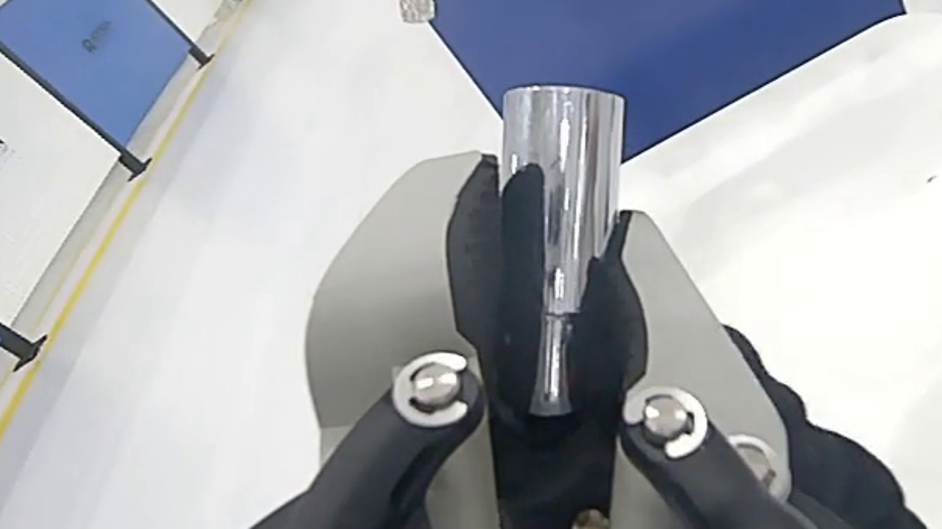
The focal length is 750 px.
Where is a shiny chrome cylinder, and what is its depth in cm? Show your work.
Position in the image: (558, 131)
Opposite edges: (553, 415), (564, 88)
Span in pixels = √((564 − 553)² + (415 − 88)²) = 327 px
Physical span ≈ 5.1 cm
Distance from the camera = focal length × physical span / span in pixels = 750 × 5.1 / 327 = 11.7 cm
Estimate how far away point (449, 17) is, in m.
0.705
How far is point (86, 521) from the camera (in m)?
1.986
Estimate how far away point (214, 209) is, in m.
3.126
